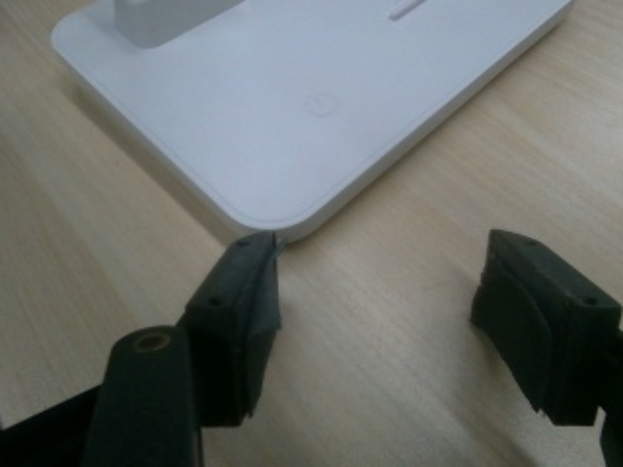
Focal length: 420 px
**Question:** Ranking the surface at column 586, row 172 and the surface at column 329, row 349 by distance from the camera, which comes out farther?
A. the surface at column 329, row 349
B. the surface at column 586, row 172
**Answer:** B. the surface at column 586, row 172

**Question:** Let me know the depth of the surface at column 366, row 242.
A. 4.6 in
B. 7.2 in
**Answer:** A. 4.6 in

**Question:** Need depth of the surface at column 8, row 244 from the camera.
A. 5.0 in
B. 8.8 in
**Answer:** A. 5.0 in

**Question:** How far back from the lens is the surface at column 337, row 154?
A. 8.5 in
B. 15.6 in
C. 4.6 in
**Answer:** C. 4.6 in

